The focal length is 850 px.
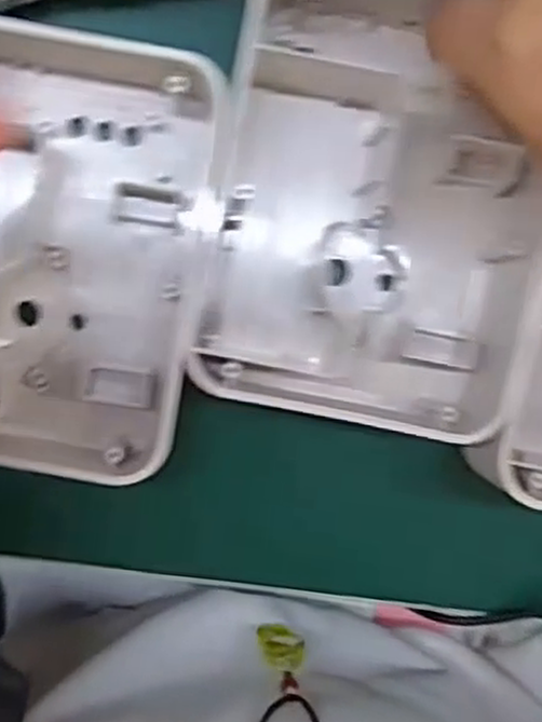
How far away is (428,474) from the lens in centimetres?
34.7

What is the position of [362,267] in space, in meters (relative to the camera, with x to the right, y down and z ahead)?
(0.030, -0.031, 0.289)

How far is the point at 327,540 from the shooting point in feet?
1.150

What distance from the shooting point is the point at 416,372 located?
29.2cm

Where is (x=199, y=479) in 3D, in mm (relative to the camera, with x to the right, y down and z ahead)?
(-29, 48, 335)

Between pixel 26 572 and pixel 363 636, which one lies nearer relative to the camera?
pixel 363 636

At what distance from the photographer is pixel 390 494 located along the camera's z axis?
13.74 inches

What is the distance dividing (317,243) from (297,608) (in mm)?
144

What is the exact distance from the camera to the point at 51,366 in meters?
0.277

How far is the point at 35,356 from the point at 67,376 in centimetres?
1.3

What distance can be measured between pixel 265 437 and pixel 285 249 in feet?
0.290

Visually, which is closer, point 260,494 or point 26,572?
point 260,494

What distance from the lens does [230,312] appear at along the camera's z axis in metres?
0.281

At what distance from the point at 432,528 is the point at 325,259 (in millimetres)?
128

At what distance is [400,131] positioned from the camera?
283mm

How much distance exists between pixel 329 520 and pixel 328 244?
122mm

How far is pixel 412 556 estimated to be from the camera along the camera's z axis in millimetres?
350

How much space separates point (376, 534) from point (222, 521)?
63 mm

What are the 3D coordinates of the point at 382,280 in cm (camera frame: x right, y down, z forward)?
(3.6, -2.6, 29.1)

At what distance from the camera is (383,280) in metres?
0.291

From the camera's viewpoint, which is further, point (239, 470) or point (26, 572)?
point (26, 572)
